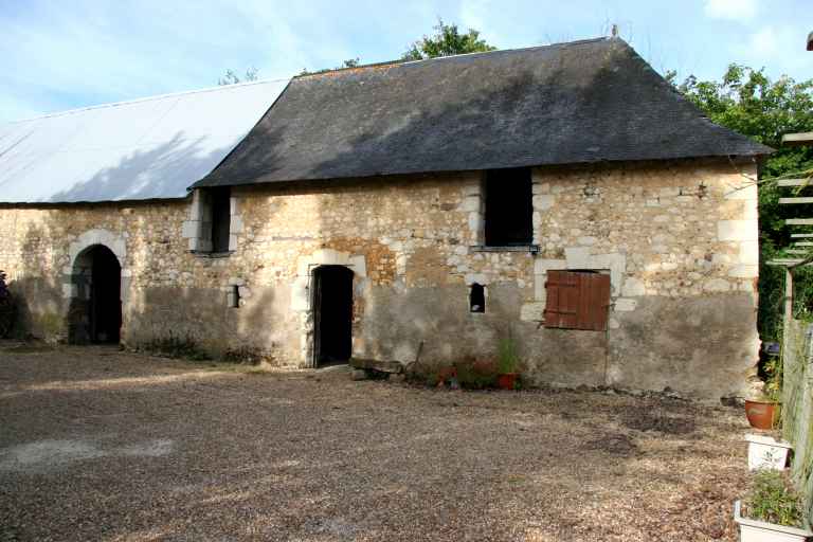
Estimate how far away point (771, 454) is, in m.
4.180
